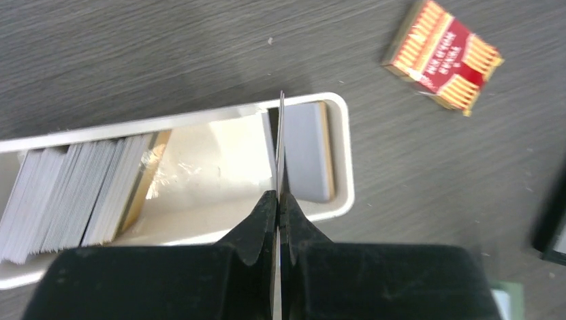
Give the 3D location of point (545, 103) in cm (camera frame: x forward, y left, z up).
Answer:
(33.5, -30.1, 6.5)

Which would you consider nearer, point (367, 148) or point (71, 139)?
point (71, 139)

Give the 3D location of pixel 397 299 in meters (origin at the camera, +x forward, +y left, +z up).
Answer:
(0.030, -0.012, -0.014)

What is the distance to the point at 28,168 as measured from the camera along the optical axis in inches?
7.36

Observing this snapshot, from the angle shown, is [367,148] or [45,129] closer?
[45,129]

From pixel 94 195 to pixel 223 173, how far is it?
0.10 m

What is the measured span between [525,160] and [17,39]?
1.680 ft

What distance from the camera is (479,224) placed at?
0.35 m

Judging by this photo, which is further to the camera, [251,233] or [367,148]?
[367,148]

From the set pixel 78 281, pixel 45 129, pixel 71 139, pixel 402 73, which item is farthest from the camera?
pixel 402 73

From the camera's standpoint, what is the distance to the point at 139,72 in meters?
0.24

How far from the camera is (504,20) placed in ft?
0.98

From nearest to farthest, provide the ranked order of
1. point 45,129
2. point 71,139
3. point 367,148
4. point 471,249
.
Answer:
point 71,139 → point 45,129 → point 367,148 → point 471,249

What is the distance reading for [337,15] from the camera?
263 millimetres

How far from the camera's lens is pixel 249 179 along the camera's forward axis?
10.91 inches

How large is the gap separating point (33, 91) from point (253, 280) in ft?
0.89

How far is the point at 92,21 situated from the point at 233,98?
0.399 feet

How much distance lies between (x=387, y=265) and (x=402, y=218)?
1.065 feet

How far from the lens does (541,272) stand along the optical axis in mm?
396

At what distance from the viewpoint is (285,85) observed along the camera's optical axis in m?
0.27

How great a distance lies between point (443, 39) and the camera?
0.27 m

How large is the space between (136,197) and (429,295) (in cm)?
23.0

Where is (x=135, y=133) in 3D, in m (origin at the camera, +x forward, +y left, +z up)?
(0.196, 0.099, 0.018)
